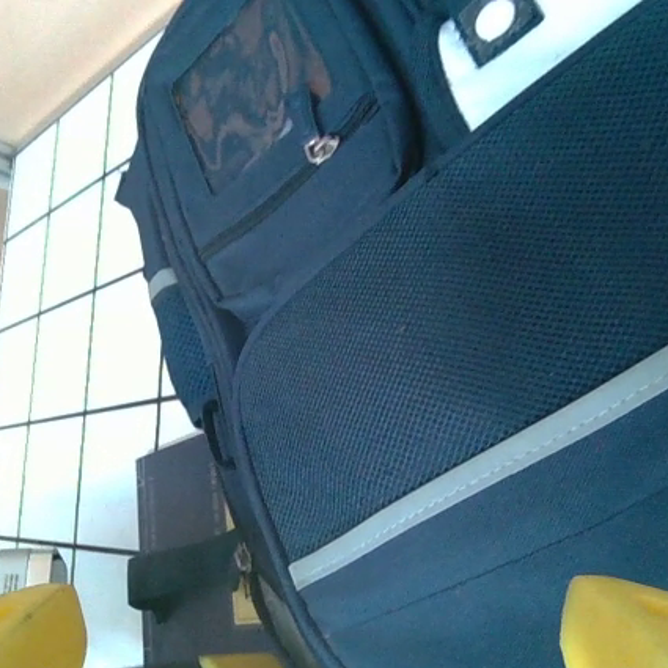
finger-to-bag at (525,376) gap: 104mm.
forward distance from the fingertips along the gripper's pointing direction to the zipper: 205mm.
